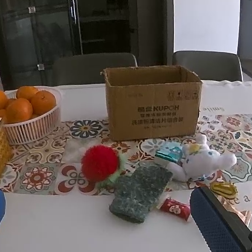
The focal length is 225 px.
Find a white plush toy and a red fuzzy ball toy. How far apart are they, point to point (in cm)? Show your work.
White plush toy: at (203, 163), depth: about 41.0 cm
Red fuzzy ball toy: at (99, 163), depth: about 43.5 cm
Gap across the image: about 20.8 cm
Depth gap = 43.5 - 41.0 = 2.5 cm
Distance = sqrt(gap across the image^2 + depth gap^2) = sqrt(20.8^2 + 2.5^2) = 20.9 cm
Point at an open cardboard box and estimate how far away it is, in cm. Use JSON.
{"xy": [153, 103], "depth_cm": 52.3}
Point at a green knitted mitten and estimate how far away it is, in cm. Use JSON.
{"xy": [138, 193], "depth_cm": 40.2}
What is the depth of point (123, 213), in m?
0.369
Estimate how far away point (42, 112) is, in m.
0.599
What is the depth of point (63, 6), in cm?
160.2
